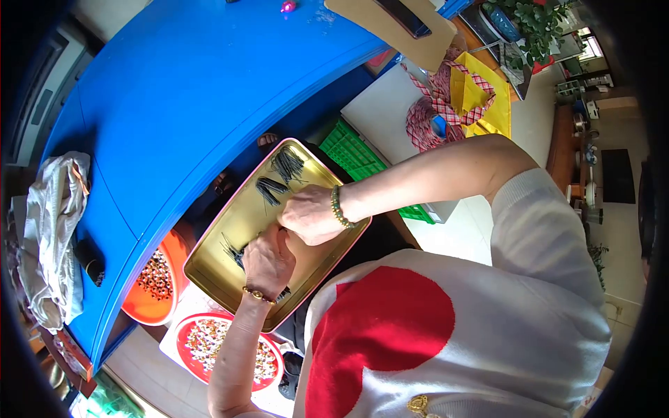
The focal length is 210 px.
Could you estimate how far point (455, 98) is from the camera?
0.57 metres

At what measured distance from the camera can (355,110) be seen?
511 millimetres

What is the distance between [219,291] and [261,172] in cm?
24.1

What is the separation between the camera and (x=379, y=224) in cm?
52.5

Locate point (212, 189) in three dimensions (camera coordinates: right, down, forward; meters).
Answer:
(-0.451, -0.081, 0.734)

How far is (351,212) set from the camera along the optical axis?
0.781 feet

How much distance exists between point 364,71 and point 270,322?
1.01 meters

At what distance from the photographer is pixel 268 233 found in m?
0.29

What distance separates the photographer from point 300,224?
27.0 cm

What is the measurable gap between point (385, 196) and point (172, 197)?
0.31 metres

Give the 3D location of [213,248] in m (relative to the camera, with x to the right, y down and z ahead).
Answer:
(-0.211, 0.071, 0.345)

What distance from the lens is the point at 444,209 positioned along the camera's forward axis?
1.845ft

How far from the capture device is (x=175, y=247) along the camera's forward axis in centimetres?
49.7

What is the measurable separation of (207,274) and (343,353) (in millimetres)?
300

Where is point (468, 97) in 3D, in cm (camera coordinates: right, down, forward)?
(43.4, -35.2, 49.2)

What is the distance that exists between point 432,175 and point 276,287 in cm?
22.3

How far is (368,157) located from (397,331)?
0.56 m

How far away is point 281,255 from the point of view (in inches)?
10.79
